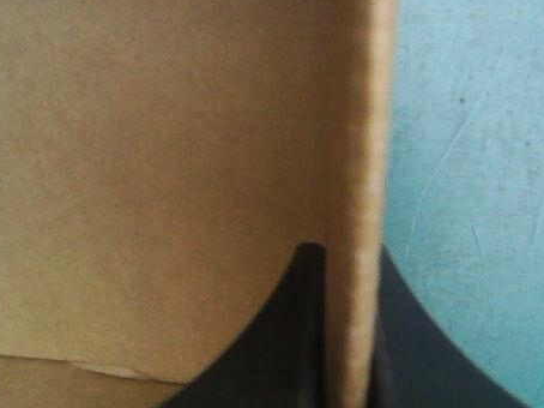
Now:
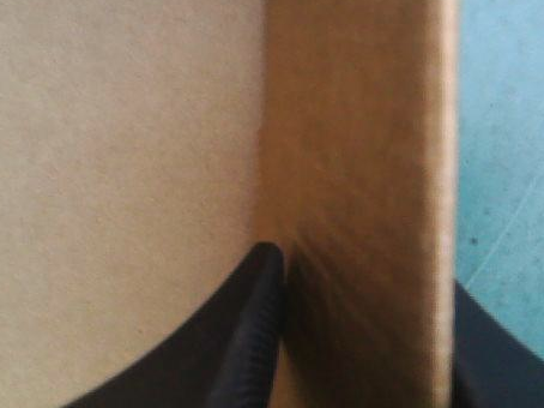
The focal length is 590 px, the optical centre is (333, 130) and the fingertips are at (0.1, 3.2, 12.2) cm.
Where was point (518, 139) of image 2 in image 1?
[491, 22]
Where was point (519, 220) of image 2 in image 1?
[494, 82]
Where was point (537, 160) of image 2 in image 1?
[505, 37]
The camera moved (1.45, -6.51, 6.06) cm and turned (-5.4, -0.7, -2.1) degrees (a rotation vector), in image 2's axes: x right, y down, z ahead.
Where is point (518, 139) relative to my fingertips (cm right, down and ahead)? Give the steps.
Match in image 1: (491, 22)
Lens distortion: small
Corrected for the turn = (491, 22) rotated by (5.4, 0.7, 2.1) degrees = (507, -31)
Shift in y = -31 − 139 = -170 px
Pixels from centre = -31 − 130 = -161 px
Depth = (focal length × move down − pixels from centre × move ahead) / shift = (590 × (-6.51) − (-161) × 6.06) / (-170) = (-3840.9 − (-975.66)) / (-170) = -2865.24 / (-170) = 16.9 cm
Right of the camera = (x − centre x) × depth / focal length = (518 − 333) × 16.9 / 590 = 5.3 cm
Down from the camera = (y − centre y) × depth / focal length = (139 − 130) × 16.9 / 590 = 0.3 cm
Offset = (right, down, depth) − fingertips = (5.3, 0.3, 16.9) − (0.1, 3.2, 12.2) = (5.2, -2.9, 4.7) cm
Would the fingertips close on that exact spot? no
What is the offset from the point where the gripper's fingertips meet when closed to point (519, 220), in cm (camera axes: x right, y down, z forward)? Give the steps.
Match in image 1: (494, 82)
Lens distortion: small
Corrected for the turn = (494, 82) rotated by (5.4, 0.7, 2.1) degrees = (506, 31)
Shift in y = 31 − 220 = -189 px
Pixels from centre = 31 − 130 = -99 px
Depth = (focal length × move down − pixels from centre × move ahead) / shift = (590 × (-6.51) − (-99) × 6.06) / (-189) = (-3840.9 − (-599.94)) / (-189) = -3240.96 / (-189) = 17.1 cm
Right of the camera = (x − centre x) × depth / focal length = (519 − 333) × 17.1 / 590 = 5.4 cm
Down from the camera = (y − centre y) × depth / focal length = (220 − 130) × 17.1 / 590 = 2.6 cm
Offset = (right, down, depth) − fingertips = (5.4, 2.6, 17.1) − (0.1, 3.2, 12.2) = (5.3, -0.6, 4.9) cm
Would the fingertips close on that exact spot? no
